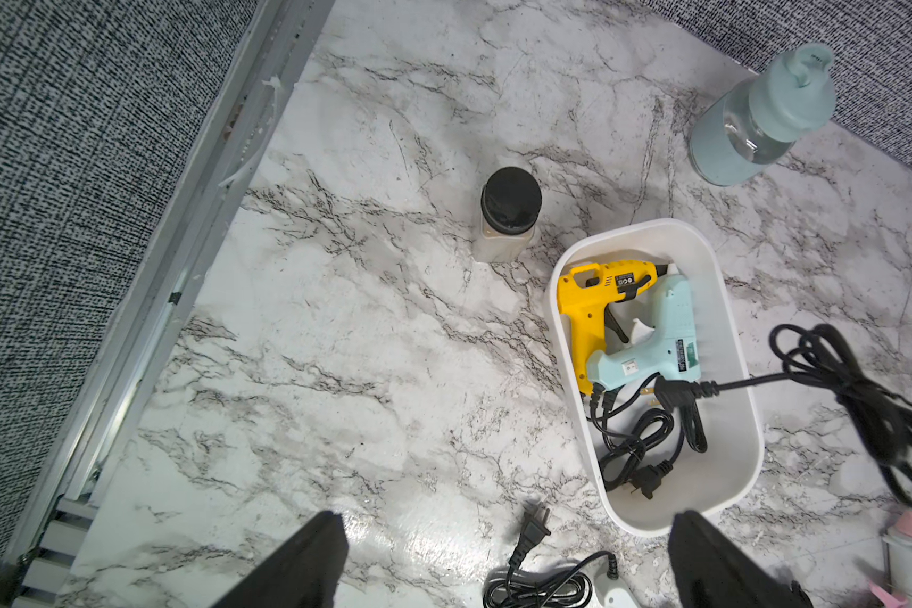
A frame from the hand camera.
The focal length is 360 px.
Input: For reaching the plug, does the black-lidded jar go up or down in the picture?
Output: down
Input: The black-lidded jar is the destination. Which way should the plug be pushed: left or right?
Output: left
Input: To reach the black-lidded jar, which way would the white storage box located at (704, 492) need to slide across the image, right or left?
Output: left
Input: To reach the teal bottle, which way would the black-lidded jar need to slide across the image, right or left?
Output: right
